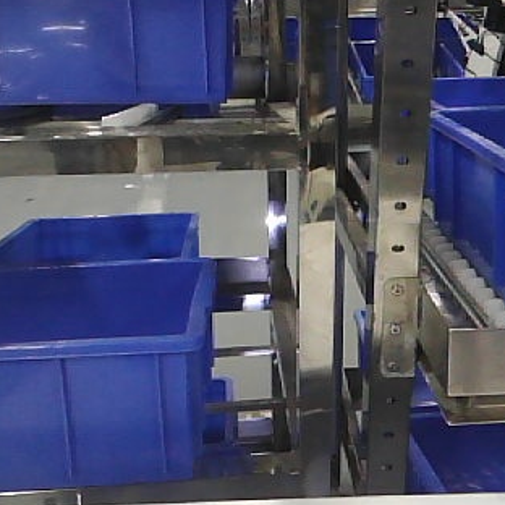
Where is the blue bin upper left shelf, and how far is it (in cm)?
(25, 42), 110.5 cm
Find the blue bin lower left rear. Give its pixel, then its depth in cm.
(93, 238), 157.1 cm
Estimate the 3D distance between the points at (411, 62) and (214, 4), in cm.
45.9
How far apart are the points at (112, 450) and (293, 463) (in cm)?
20.9
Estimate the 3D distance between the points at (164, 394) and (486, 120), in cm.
61.0
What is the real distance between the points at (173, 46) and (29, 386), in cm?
52.6
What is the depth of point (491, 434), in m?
1.375
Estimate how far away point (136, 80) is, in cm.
112.0
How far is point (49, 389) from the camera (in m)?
0.851
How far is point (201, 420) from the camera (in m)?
0.904
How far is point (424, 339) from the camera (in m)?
0.895
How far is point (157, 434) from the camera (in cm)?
87.8
